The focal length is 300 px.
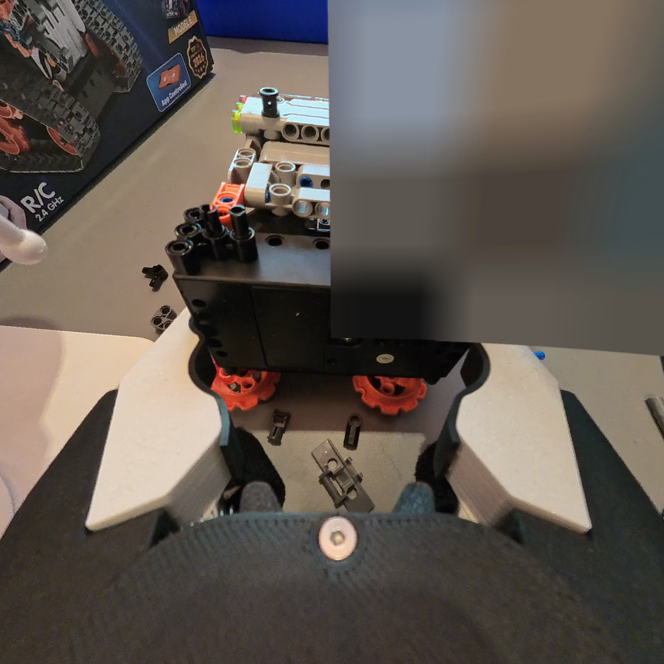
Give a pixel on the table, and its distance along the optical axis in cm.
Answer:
(107, 248), 21.9 cm

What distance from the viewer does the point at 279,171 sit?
0.112m

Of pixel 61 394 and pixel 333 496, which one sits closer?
pixel 333 496

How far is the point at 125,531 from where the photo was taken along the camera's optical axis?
5.6cm

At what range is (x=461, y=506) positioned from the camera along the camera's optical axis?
7.2 cm

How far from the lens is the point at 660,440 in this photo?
0.162 m

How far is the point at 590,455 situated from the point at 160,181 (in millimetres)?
309

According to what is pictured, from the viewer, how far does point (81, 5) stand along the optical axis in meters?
0.201

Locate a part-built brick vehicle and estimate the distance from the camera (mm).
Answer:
(260, 318), 107 mm

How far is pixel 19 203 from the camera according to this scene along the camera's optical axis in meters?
0.205

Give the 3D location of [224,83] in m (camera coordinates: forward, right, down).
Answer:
(0.317, -0.112, -0.261)

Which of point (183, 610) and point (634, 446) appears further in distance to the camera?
point (634, 446)

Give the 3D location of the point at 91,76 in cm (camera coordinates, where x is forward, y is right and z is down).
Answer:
(21.9, -17.1, -18.3)

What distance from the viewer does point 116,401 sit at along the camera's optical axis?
8.1 centimetres

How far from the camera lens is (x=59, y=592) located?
0.049 m

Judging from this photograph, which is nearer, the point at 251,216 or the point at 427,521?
the point at 427,521

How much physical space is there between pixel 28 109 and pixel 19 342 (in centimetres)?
14.6

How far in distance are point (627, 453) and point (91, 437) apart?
235 millimetres

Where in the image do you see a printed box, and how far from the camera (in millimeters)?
[56,83], 202 millimeters

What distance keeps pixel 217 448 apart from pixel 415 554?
0.148 ft
